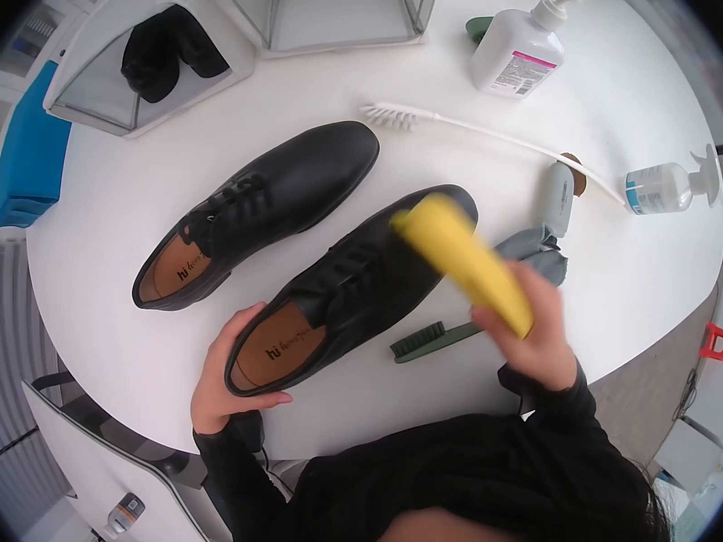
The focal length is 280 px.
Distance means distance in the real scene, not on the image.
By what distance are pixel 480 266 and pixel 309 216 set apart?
0.536 feet

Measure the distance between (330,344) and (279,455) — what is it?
0.799 ft

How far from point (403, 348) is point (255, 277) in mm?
184

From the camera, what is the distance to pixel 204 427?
24.2cm

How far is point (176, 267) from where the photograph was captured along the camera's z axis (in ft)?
0.828

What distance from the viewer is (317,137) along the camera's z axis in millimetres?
247

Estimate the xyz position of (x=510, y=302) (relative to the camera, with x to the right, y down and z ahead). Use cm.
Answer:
(10.7, 2.2, 17.7)

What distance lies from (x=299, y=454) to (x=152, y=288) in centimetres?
28.7

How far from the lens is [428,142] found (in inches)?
11.18

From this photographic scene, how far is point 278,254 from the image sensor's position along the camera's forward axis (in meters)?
0.303

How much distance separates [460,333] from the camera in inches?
10.79

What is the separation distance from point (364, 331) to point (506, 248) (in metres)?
0.178

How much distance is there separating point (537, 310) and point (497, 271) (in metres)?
0.048

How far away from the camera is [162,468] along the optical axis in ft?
1.245

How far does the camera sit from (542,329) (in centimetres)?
17.8

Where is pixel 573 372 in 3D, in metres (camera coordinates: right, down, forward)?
(0.212, 0.097, 0.200)

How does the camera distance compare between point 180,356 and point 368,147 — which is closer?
point 368,147

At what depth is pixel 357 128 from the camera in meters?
0.259

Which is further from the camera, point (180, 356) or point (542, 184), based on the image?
point (180, 356)

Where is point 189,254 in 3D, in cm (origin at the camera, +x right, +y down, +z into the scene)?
(-18.6, -2.0, 25.9)
